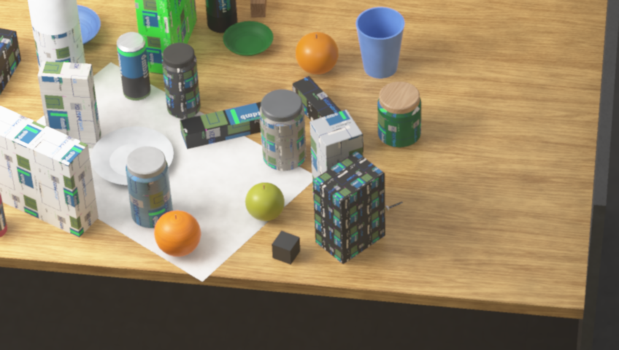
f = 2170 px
Prompt: Tell me how far into the scene the plate at (120, 147) sits, measured from the camera. (Unit: feet)
Response: 13.1 ft

Prompt: What is the true 3D distance from the box at (70, 100) to the plate at (120, 147) (feet)?
Response: 0.5 ft

Prompt: Guess how far the can at (133, 66) is from the lens. (Unit: feet)
Response: 13.2 ft

Prompt: Depth of the bowl at (248, 38) from the viewer (feet)?
Response: 13.8 ft

Prompt: For this image, determine the depth of the spot at pixel (89, 128). (Unit: feet)
Response: 13.0 ft

Prompt: Let me know whether the spot at pixel (59, 49) is farther from the camera than 8 ft. (Y/N)
Response: Y

Prompt: Tell me how far into the scene the box at (70, 100) sits, measured from the camera. (Unit: feet)
Response: 12.9 ft

Prompt: In the actual world, the bowl at (248, 38) is how far from the spot at pixel (230, 129) (feet)?
Response: 0.9 ft

